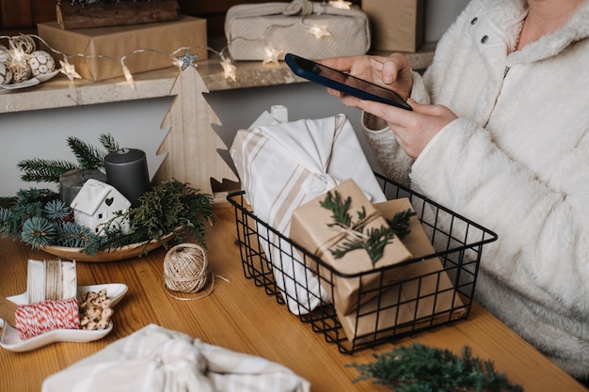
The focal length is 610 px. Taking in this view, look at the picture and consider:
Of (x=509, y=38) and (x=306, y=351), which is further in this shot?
(x=509, y=38)

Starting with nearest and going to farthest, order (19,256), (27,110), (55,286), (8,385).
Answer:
(8,385)
(55,286)
(19,256)
(27,110)

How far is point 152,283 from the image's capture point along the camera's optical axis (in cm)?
104

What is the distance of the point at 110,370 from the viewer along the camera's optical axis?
69 cm

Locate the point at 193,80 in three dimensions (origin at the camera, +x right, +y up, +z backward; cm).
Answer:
(-23, 26, -135)

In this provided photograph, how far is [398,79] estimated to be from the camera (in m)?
1.35

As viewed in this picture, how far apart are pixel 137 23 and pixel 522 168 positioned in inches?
39.6

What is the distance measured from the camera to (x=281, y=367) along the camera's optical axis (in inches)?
28.0

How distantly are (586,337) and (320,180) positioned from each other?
57 cm

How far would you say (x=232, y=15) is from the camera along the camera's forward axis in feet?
5.31

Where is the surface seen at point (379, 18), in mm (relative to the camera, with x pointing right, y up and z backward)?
(250, 522, -1778)

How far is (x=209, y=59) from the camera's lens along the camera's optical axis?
1679 millimetres

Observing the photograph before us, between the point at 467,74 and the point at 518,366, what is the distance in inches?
28.7

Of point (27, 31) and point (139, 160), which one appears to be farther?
point (27, 31)

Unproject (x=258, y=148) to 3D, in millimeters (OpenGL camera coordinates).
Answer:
(-62, 80, -1032)

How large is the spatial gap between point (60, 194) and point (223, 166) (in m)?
0.38

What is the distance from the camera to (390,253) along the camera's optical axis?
0.77 m

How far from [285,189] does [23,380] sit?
463 mm

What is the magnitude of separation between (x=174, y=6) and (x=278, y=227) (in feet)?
2.84

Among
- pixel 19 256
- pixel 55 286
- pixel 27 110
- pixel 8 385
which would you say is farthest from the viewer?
pixel 27 110

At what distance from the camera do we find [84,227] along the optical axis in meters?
1.07

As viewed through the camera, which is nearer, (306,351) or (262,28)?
(306,351)

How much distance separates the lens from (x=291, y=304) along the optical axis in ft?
3.07
